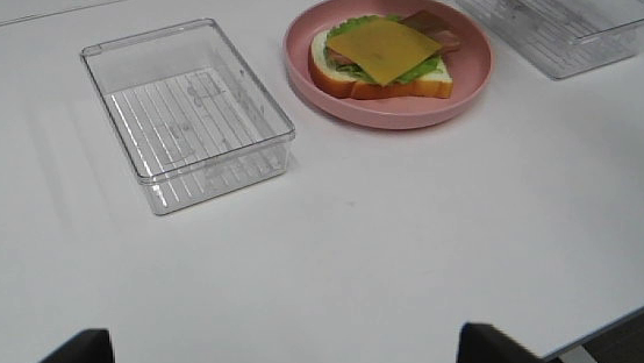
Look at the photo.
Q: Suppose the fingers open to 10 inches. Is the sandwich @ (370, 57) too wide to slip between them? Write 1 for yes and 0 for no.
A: 0
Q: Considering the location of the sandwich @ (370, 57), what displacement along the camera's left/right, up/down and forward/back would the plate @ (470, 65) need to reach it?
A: 4.1 inches to the left; 0.0 inches up; 1.1 inches back
